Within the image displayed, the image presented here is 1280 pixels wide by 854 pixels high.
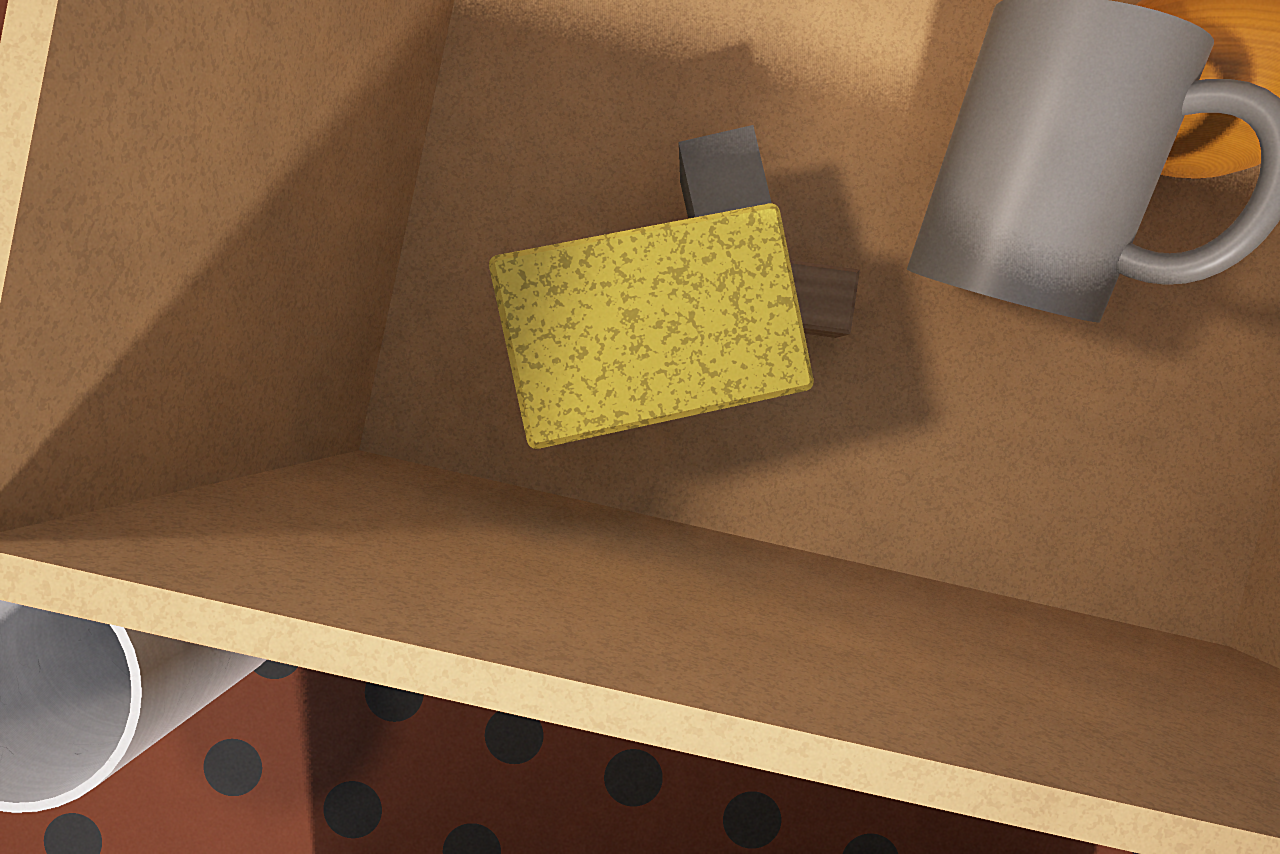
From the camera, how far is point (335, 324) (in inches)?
12.09

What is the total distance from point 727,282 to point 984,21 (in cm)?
18.9

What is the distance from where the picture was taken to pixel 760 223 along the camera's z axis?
0.903 ft

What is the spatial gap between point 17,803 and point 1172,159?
44.5cm

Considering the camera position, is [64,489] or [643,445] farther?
[643,445]

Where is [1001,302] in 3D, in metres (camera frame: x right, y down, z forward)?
(0.153, -0.053, 0.364)

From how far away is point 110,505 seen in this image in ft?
0.639

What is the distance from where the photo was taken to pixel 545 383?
26.8 cm

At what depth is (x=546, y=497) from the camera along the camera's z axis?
354 millimetres

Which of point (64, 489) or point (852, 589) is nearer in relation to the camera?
point (64, 489)

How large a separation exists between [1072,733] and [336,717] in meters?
0.300

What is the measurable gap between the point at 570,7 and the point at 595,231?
0.093m

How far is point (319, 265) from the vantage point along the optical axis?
281mm

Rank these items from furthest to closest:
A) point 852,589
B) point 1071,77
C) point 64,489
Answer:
point 852,589 > point 1071,77 > point 64,489

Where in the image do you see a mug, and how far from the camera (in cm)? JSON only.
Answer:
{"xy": [1081, 156], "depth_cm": 26.5}

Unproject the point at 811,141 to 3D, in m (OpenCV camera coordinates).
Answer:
(0.072, -0.120, 0.361)

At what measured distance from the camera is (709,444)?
0.367 meters

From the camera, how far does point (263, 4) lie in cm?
21.1
